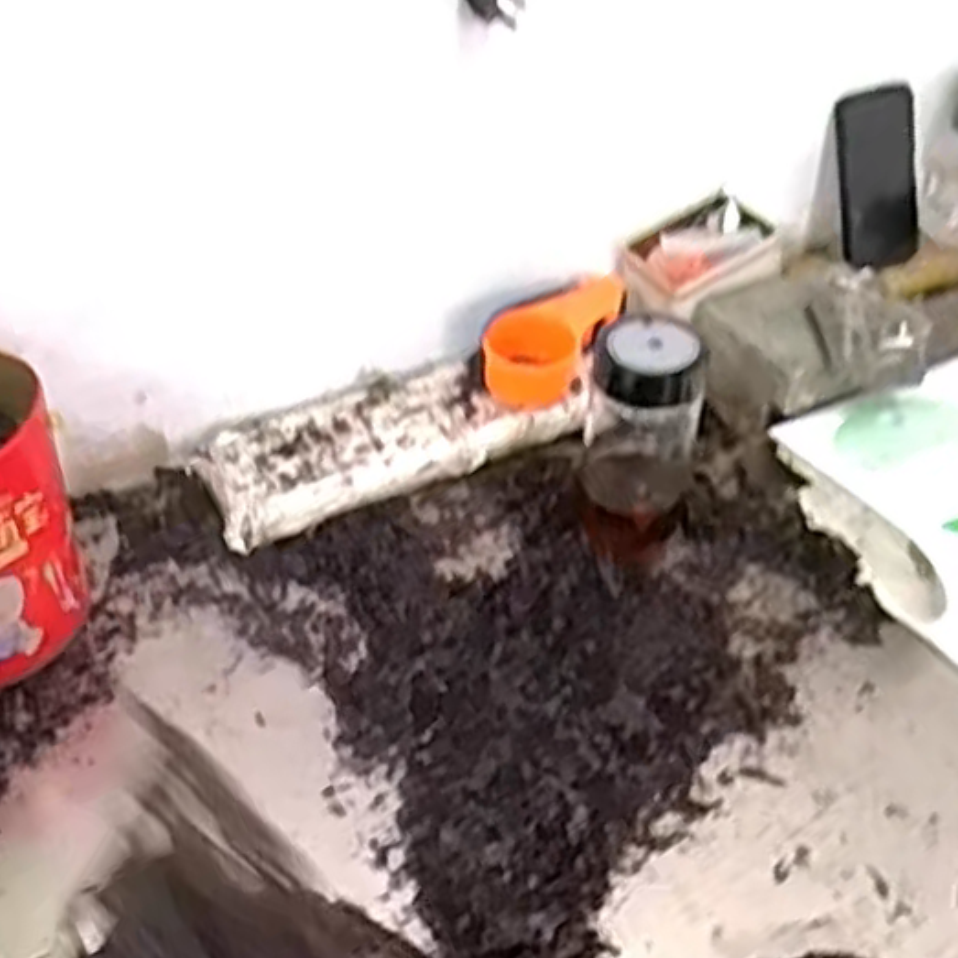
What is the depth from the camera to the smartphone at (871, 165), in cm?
111.0
